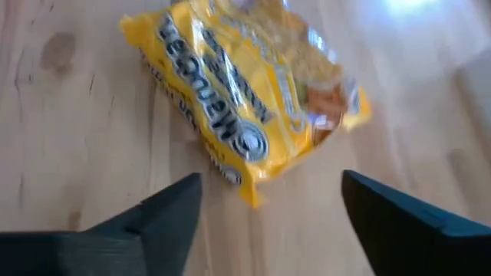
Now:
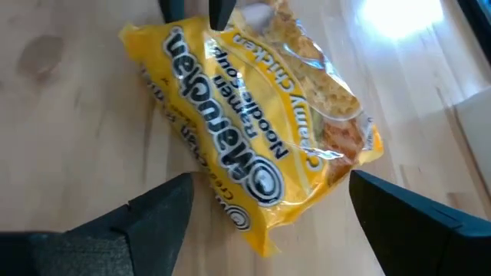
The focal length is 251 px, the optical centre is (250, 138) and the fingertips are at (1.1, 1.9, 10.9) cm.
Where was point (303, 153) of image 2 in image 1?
[286, 117]
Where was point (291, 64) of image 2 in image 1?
[275, 38]
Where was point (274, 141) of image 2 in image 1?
[259, 108]
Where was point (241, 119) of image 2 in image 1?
[227, 91]
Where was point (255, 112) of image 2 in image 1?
[240, 83]
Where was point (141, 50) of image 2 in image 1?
[138, 37]
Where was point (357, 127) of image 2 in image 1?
[340, 92]
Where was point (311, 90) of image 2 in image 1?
[294, 60]
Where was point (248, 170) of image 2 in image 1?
[234, 134]
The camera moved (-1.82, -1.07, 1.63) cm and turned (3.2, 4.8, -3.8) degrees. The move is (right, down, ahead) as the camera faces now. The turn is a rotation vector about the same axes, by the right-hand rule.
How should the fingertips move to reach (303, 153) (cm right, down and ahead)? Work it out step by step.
In image 1: (286, 117)
Lens distortion: small
Without the rotation = (286, 117) rotated by (-3.2, -4.8, 3.8) degrees = (266, 133)
Shift in x = 266 − 303 = -37 px
Pixels from centre = 266 − 250 = 16 px
Depth = (focal length × move right − pixels from centre × move ahead) / shift = (251 × (-1.82) − 16 × 1.63) / (-37) = (-456.82 − 26.08) / (-37) = -482.9 / (-37) = 13.1 cm
Right of the camera = (x − centre x) × depth / focal length = (303 − 250) × 13.1 / 251 = 2.8 cm
Down from the camera = (y − centre y) × depth / focal length = (153 − 138) × 13.1 / 251 = 0.8 cm
From the fingertips = (right, down, depth) − fingertips = (2.8, 0.8, 13.1) − (1.1, 1.9, 10.9) = (1.7, -1.1, 2.2) cm
Between the fingers? no
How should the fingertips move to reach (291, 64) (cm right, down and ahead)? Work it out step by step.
In image 1: (275, 38)
Lens distortion: small
Without the rotation = (275, 38) rotated by (-3.2, -4.8, 3.8) degrees = (260, 56)
Shift in x = 260 − 291 = -31 px
Pixels from centre = 260 − 250 = 10 px
Depth = (focal length × move right − pixels from centre × move ahead) / shift = (251 × (-1.82) − 10 × 1.63) / (-31) = (-456.82 − 16.3) / (-31) = -473.12 / (-31) = 15.3 cm
Right of the camera = (x − centre x) × depth / focal length = (291 − 250) × 15.3 / 251 = 2.5 cm
Down from the camera = (y − centre y) × depth / focal length = (64 − 138) × 15.3 / 251 = -4.5 cm
From the fingertips = (right, down, depth) − fingertips = (2.5, -4.5, 15.3) − (1.1, 1.9, 10.9) = (1.4, -6.4, 4.4) cm
Between the fingers? no
